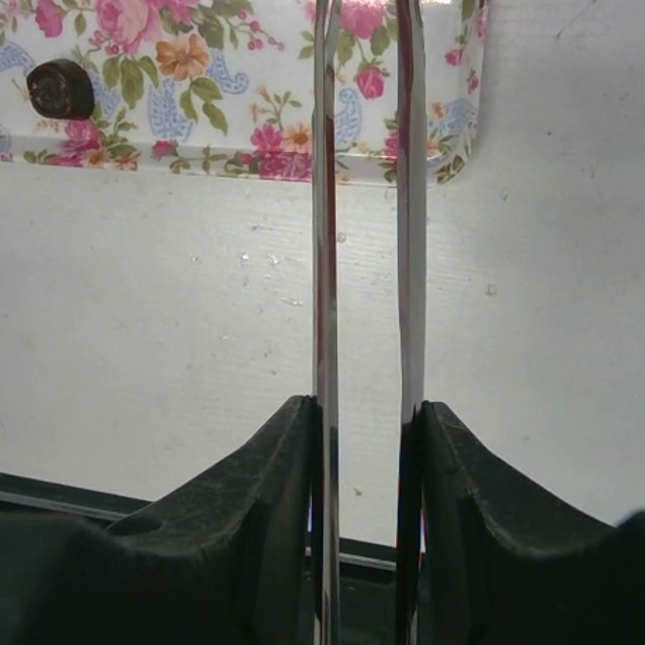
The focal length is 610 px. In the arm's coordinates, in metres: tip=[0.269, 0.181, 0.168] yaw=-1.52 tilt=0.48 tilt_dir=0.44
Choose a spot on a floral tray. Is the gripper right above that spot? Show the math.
Floral tray: pixel (194, 156)
Spot straight below the gripper: (435, 231)
Offset right in the picture ≈ -0.115 m
Offset up in the picture ≈ 0.034 m
Picture right, in the arm's axes = (cos(yaw), sin(yaw)) = (cos(-1.52), sin(-1.52)) = (0.051, -0.999)
Picture up, in the arm's axes = (-sin(yaw), cos(yaw)) = (0.999, 0.051)
Move = offset right * picture right + offset up * picture up = -0.115 * (0.051, -0.999) + 0.034 * (0.999, 0.051) = (0.028, 0.117) m
New position = tip + move = (0.269, 0.181) + (0.028, 0.117) = (0.297, 0.298) m
Distance to move = sqrt(0.028^2 + 0.117^2) = 0.120 m
Lined up (within 0.02 m)? 0.120 >= 0.02, so no
